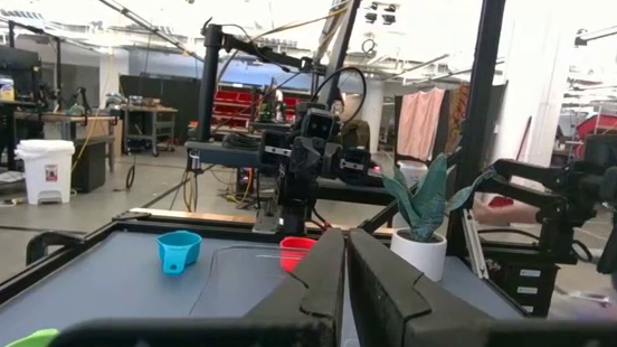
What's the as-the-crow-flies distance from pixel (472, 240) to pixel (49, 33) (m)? 5.944m.
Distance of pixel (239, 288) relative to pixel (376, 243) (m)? 0.521m.
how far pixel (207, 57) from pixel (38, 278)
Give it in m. 0.935m.
